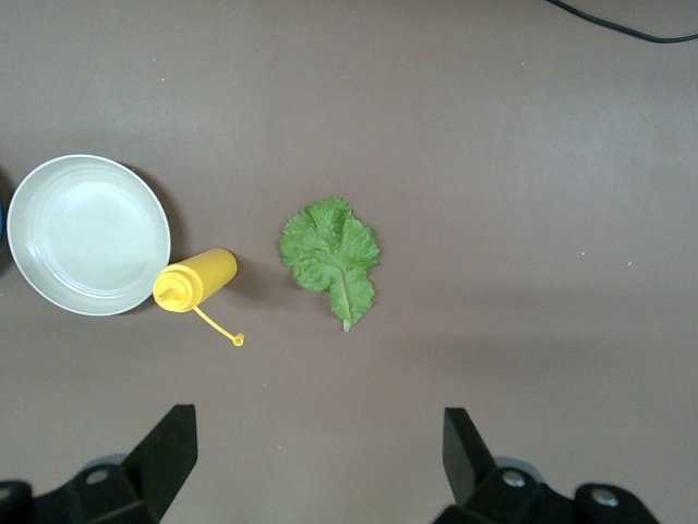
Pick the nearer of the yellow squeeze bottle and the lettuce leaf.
yellow squeeze bottle
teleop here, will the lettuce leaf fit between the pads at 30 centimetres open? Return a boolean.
true
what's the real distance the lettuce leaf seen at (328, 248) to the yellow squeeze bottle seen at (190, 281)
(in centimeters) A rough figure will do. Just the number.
18
